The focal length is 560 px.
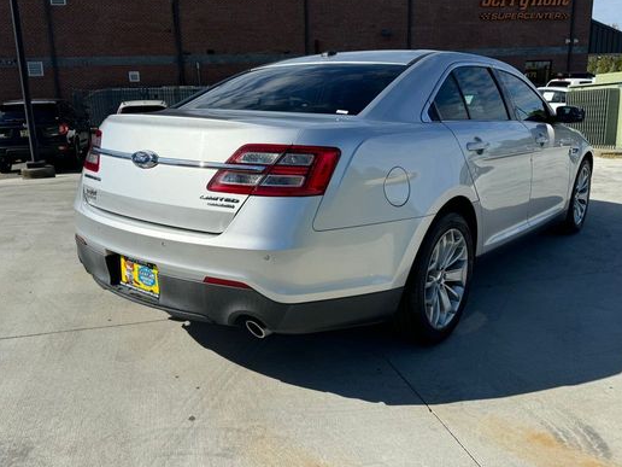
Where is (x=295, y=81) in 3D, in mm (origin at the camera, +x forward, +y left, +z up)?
(3440, 95, 947)

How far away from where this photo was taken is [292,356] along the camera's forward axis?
10.3 ft

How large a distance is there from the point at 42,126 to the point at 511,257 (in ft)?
32.1

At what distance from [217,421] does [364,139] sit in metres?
1.46

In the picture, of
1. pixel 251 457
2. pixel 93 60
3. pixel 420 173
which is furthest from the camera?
pixel 93 60

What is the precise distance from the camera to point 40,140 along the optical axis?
432 inches

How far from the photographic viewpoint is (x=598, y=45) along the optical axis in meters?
35.7

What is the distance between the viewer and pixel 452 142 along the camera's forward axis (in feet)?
10.4

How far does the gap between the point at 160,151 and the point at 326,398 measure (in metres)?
1.45

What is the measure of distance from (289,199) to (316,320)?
59cm

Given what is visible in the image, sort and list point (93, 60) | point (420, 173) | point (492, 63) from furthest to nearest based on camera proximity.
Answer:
1. point (93, 60)
2. point (492, 63)
3. point (420, 173)

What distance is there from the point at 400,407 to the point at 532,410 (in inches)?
23.7

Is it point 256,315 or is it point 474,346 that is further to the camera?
point 474,346

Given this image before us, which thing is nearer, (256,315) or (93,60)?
(256,315)

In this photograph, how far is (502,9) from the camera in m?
32.6

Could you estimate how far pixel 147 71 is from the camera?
92.2 feet

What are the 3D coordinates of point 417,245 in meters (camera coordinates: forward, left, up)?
(2.87, -0.54, -0.06)

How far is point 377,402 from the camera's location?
271 cm

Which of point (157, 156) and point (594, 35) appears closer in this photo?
point (157, 156)

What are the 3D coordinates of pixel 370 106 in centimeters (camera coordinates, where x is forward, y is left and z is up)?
(292, -31, 66)

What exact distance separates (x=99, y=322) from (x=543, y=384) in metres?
2.63

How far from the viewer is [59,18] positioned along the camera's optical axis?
26.6 m

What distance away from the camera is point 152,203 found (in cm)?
267
